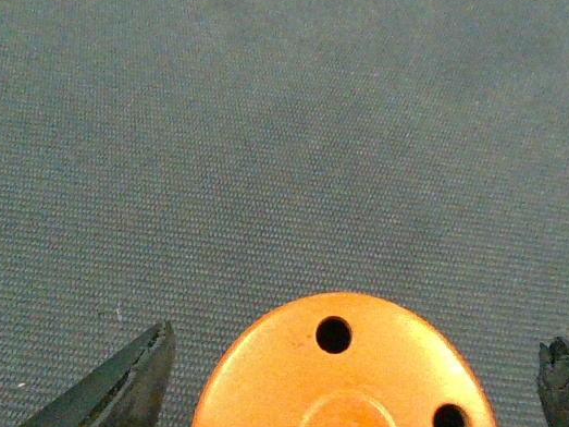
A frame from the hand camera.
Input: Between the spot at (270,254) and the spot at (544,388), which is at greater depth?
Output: The farther one is the spot at (270,254).
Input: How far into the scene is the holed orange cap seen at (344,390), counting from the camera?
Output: Roughly 7.3 cm.
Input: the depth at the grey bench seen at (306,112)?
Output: Estimated at 18.2 cm.
